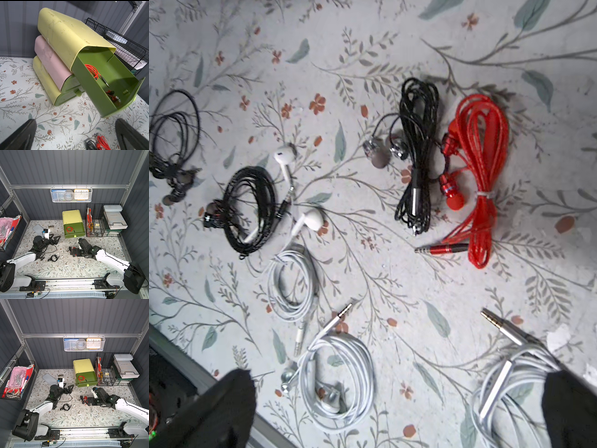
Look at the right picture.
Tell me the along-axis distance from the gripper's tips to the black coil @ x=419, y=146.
14.0 cm
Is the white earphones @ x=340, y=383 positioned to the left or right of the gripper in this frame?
left
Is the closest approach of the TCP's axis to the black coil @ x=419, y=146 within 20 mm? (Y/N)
N
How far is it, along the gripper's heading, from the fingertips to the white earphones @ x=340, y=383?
10.0 cm
